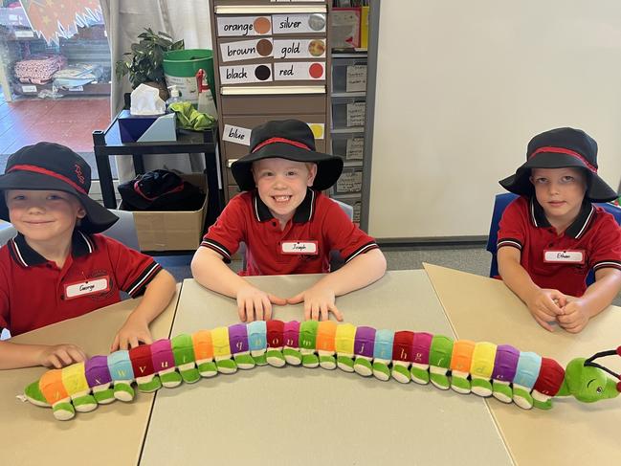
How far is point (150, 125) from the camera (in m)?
2.213
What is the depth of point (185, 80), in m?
2.367
